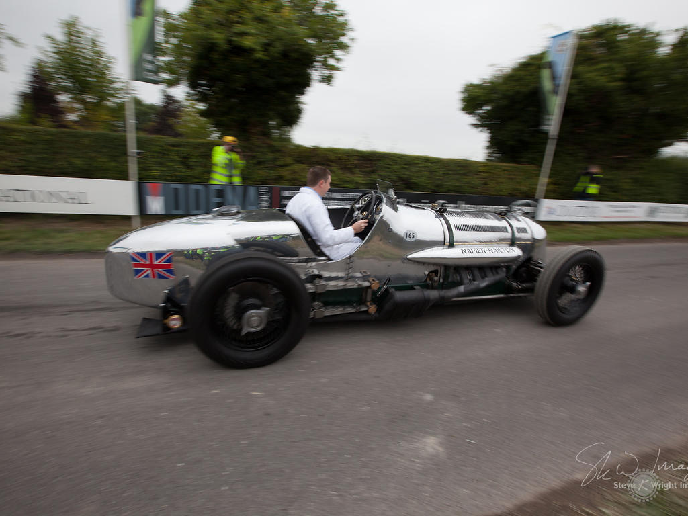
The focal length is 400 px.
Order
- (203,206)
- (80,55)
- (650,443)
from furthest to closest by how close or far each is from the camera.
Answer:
(80,55) > (203,206) > (650,443)

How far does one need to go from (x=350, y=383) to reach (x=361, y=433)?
1.67 feet

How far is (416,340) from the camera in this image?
344cm

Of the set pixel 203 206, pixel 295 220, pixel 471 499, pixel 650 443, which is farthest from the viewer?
pixel 203 206

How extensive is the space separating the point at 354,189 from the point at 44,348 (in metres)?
7.18

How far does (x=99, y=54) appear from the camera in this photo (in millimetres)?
15803

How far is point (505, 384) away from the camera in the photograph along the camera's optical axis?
9.26ft

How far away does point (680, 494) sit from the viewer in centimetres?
188

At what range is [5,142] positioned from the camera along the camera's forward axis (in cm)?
742

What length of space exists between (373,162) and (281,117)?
288cm

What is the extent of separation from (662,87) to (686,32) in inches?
68.1

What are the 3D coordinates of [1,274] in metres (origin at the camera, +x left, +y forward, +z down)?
(3.96, 4.62, 0.19)

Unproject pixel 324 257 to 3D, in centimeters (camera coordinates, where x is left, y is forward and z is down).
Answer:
(15, 320, 0)

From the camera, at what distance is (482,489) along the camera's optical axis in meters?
1.88

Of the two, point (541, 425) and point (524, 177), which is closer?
point (541, 425)

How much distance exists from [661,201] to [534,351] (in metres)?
15.4

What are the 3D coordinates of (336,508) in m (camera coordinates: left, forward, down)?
(0.03, 1.73, 1.08)

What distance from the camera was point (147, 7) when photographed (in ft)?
22.3

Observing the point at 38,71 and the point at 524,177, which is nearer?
the point at 524,177

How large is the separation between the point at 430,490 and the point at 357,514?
38cm

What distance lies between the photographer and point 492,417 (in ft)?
7.96

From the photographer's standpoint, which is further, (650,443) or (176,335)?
(176,335)

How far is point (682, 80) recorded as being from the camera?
12435 millimetres
